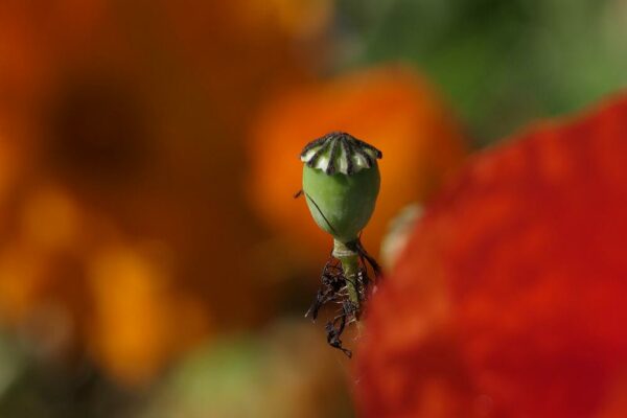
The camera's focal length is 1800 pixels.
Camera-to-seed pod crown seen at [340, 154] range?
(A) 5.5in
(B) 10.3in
B
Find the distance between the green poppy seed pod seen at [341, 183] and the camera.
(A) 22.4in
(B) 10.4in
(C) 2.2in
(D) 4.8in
B
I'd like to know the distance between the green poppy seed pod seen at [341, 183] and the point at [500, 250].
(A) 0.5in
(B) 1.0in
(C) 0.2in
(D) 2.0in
B
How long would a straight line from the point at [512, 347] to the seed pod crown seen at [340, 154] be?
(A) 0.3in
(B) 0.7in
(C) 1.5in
C
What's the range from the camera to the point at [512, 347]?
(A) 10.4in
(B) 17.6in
A
